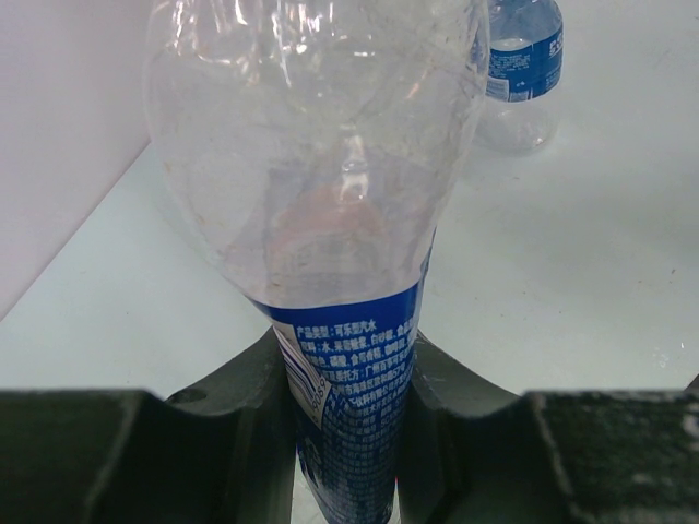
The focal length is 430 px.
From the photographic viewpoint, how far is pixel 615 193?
1.250 feet

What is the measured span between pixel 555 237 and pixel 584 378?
0.412 feet

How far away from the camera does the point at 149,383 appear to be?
1.688 ft

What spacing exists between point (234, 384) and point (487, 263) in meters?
0.36

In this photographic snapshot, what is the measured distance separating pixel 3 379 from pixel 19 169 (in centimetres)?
30.7

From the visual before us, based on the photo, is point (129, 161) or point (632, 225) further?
point (129, 161)

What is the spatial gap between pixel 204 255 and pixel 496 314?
35.8 centimetres

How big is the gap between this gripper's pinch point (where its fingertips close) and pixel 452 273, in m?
0.28

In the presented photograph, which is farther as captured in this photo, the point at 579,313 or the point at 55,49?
the point at 55,49

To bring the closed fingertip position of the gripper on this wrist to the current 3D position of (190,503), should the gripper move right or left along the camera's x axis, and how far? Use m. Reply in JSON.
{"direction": "left", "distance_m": 0.017}

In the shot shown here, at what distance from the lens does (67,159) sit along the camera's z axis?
600 millimetres

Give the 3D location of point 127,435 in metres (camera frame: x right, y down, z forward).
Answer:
(-0.019, 0.014, 0.036)

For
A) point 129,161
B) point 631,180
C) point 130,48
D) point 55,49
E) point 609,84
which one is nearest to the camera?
point 631,180

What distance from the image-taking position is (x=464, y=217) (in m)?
0.43

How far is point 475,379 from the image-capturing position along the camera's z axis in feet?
0.28

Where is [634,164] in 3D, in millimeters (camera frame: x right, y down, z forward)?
(254, -92, 383)

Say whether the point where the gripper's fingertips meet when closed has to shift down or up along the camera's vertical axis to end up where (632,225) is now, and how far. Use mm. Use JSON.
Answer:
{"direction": "up", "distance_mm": 53}

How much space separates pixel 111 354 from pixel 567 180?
0.57m

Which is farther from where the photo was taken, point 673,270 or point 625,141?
point 625,141

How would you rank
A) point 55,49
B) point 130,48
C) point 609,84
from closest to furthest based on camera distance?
point 609,84 → point 55,49 → point 130,48

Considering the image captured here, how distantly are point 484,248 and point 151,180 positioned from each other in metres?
0.49

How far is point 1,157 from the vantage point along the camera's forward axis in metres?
0.55

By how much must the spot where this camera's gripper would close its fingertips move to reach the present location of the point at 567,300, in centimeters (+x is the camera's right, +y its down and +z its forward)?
(18.8, 1.3, 22.0)

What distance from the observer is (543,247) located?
39.1 centimetres

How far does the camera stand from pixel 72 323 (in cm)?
60.0

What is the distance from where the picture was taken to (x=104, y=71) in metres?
0.57

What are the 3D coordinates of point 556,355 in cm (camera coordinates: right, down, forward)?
(17.2, 7.6, 35.9)
